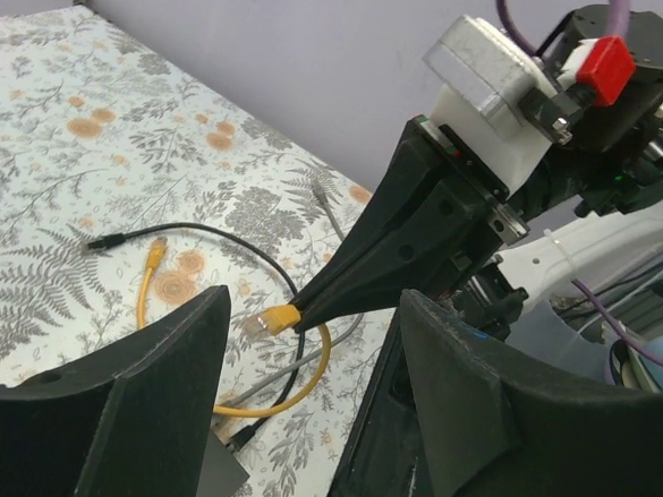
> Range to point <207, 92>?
I'd say 0.735 m.
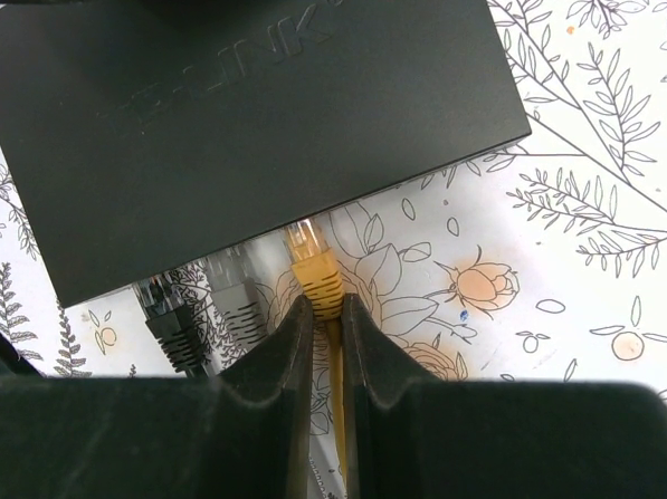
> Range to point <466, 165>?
I'd say 0.139 m.
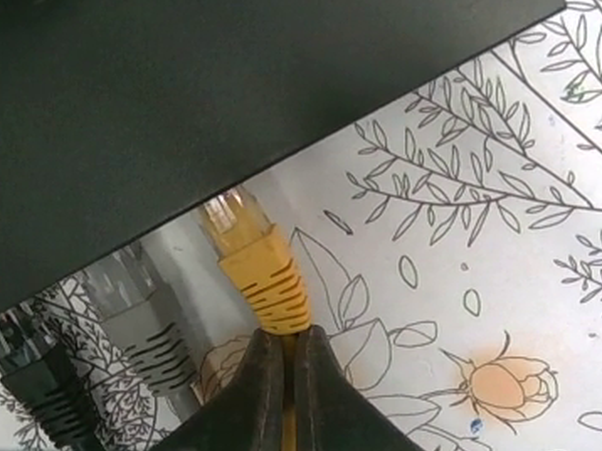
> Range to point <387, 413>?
I'd say 0.152 m.
